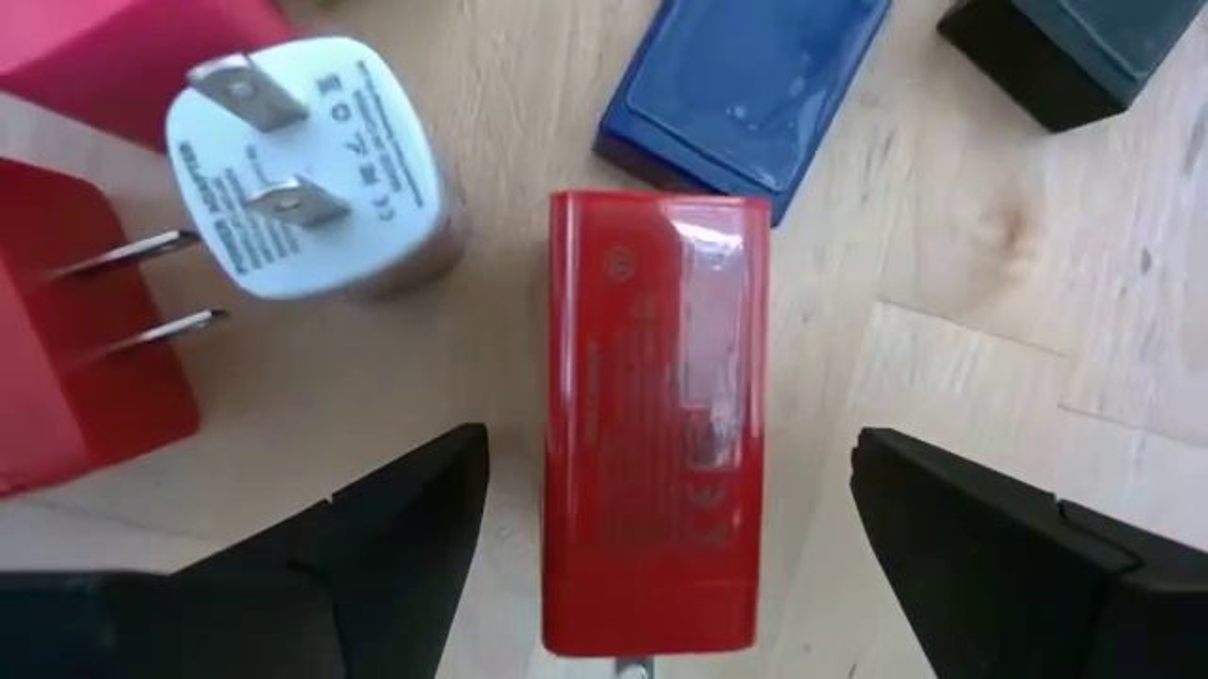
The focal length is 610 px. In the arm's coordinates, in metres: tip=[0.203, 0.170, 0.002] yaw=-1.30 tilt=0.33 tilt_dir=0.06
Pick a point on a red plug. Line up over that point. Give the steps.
Red plug: pixel (78, 340)
Spot straight below the gripper: (665, 443)
Error right in the picture ≈ -0.088 m
Error up in the picture ≈ 0.020 m
Picture right, in the arm's axes = (cos(yaw), sin(yaw)) = (cos(-1.30), sin(-1.30)) = (0.267, -0.964)
Picture up, in the arm's axes = (-sin(yaw), cos(yaw)) = (0.964, 0.267)
Move = error right · picture right + error up · picture up = -0.088 · (0.267, -0.964) + 0.020 · (0.964, 0.267) = (-0.004, 0.090) m
Goal = tip + move = (0.203, 0.170) + (-0.004, 0.090) = (0.199, 0.260) m
Length of the move = √((-0.004)² + 0.090²) = 0.090 m
Lined up to begin with (within 0.02 m)? 0.090 ≥ 0.02, so no
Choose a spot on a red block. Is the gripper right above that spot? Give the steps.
Red block: pixel (657, 434)
Spot straight below the gripper: (665, 443)
Error right in the picture ≈ -0.006 m
Error up in the picture ≈ 0.008 m
Picture right, in the arm's axes = (cos(yaw), sin(yaw)) = (cos(-1.30), sin(-1.30)) = (0.267, -0.964)
Picture up, in the arm's axes = (-sin(yaw), cos(yaw)) = (0.964, 0.267)
Move = error right · picture right + error up · picture up = -0.006 · (0.267, -0.964) + 0.008 · (0.964, 0.267) = (0.006, 0.008) m
Goal = tip + move = (0.203, 0.170) + (0.006, 0.008) = (0.209, 0.178) m
Length of the move = √(0.006² + 0.008²) = 0.010 m
Lined up (within 0.02 m)? 0.010 < 0.02, so yes
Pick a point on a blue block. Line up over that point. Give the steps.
Blue block: pixel (744, 95)
Spot straight below the gripper: (665, 443)
Error right in the picture ≈ 0.011 m
Error up in the picture ≈ 0.059 m
Picture right, in the arm's axes = (cos(yaw), sin(yaw)) = (cos(-1.30), sin(-1.30)) = (0.267, -0.964)
Picture up, in the arm's axes = (-sin(yaw), cos(yaw)) = (0.964, 0.267)
Move = error right · picture right + error up · picture up = 0.011 · (0.267, -0.964) + 0.059 · (0.964, 0.267) = (0.060, 0.005) m
Goal = tip + move = (0.203, 0.170) + (0.060, 0.005) = (0.263, 0.175) m
Length of the move = √(0.060² + 0.005²) = 0.060 m
Lined up to begin with (within 0.02 m)? 0.060 ≥ 0.02, so no
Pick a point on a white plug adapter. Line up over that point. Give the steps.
White plug adapter: pixel (310, 180)
Spot straight below the gripper: (665, 443)
Error right in the picture ≈ -0.051 m
Error up in the picture ≈ 0.040 m
Picture right, in the arm's axes = (cos(yaw), sin(yaw)) = (cos(-1.30), sin(-1.30)) = (0.267, -0.964)
Picture up, in the arm's axes = (-sin(yaw), cos(yaw)) = (0.964, 0.267)
Move = error right · picture right + error up · picture up = -0.051 · (0.267, -0.964) + 0.040 · (0.964, 0.267) = (0.025, 0.060) m
Goal = tip + move = (0.203, 0.170) + (0.025, 0.060) = (0.228, 0.230) m
Length of the move = √(0.025² + 0.060²) = 0.065 m
Lined up to begin with (within 0.02 m)? 0.065 ≥ 0.02, so no
